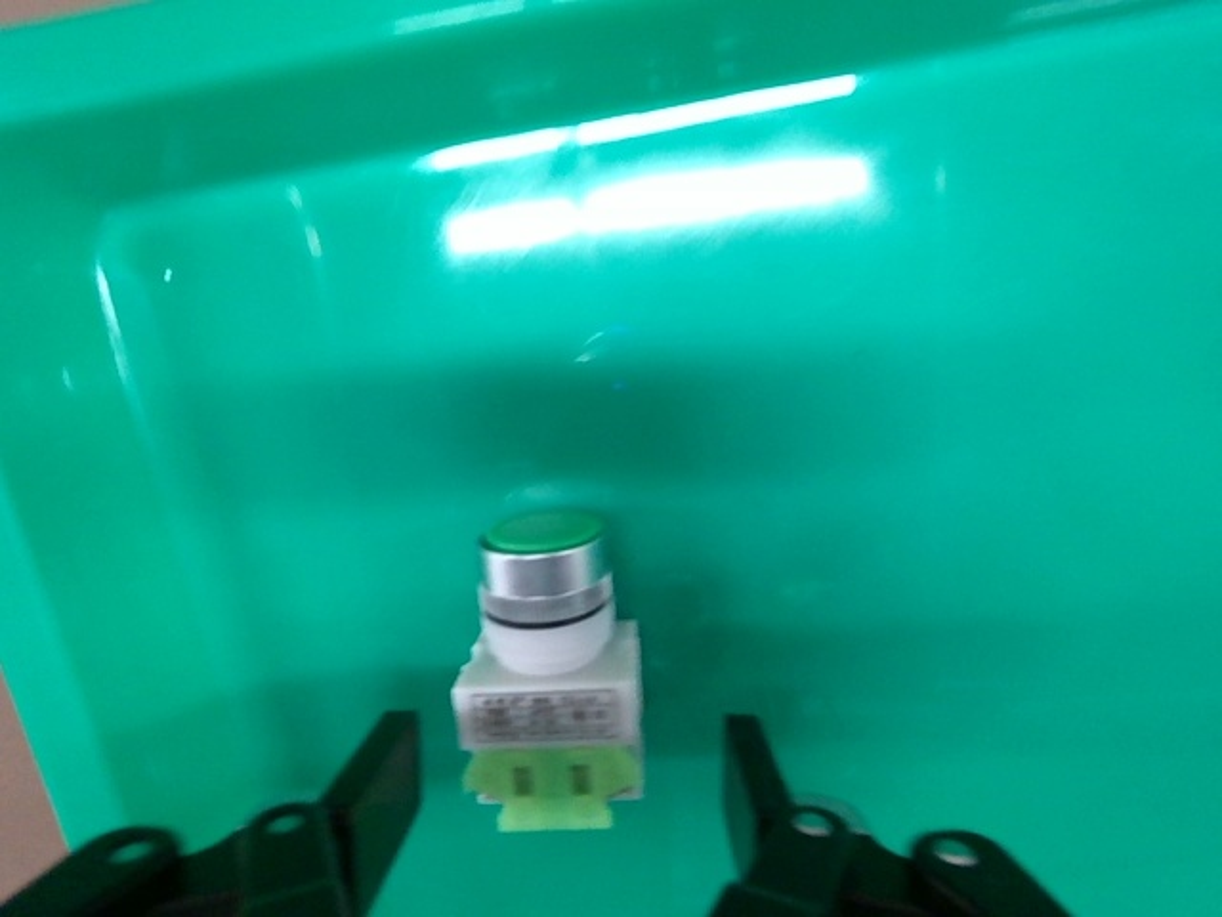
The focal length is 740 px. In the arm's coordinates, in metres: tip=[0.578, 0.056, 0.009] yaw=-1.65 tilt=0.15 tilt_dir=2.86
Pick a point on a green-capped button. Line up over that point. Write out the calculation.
Green-capped button: pixel (550, 681)
Where the gripper would land: (570, 746)
Error right in the image ≈ -0.002 m
Error up in the image ≈ 0.022 m
Image right, in the arm's axes = (cos(yaw), sin(yaw)) = (cos(-1.65), sin(-1.65)) = (-0.079, -0.997)
Image up, in the arm's axes = (-sin(yaw), cos(yaw)) = (0.997, -0.079)
Move = error right * image right + error up * image up = -0.002 * (-0.079, -0.997) + 0.022 * (0.997, -0.079) = (0.022, 0.000) m
New position = tip + move = (0.578, 0.056) + (0.022, 0.000) = (0.600, 0.056) m
Length of the move = sqrt(0.022^2 + 0.000^2) = 0.022 m
Lined up before the move (within 0.02 m)? 0.022 >= 0.02, so no
